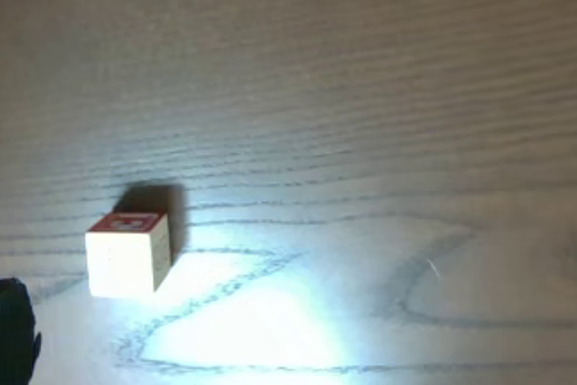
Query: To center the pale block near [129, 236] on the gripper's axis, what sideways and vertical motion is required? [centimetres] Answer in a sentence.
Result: It's 7.9 cm left and 8.6 cm down.
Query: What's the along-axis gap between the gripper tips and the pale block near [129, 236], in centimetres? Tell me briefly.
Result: Looks like 13.7 cm.
